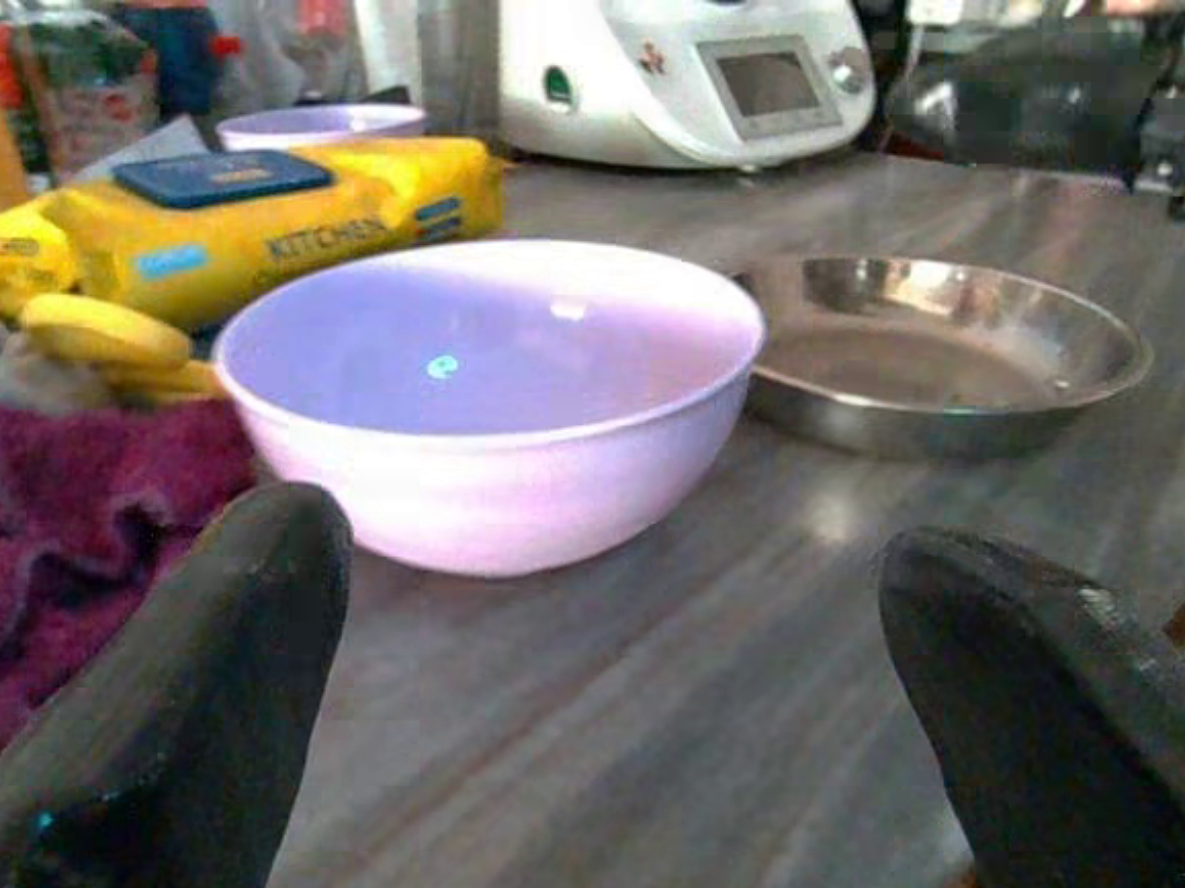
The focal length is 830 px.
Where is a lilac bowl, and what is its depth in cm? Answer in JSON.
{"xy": [492, 389], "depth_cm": 26.2}
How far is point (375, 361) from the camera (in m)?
0.25
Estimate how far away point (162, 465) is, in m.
0.21
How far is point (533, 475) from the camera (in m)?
0.17
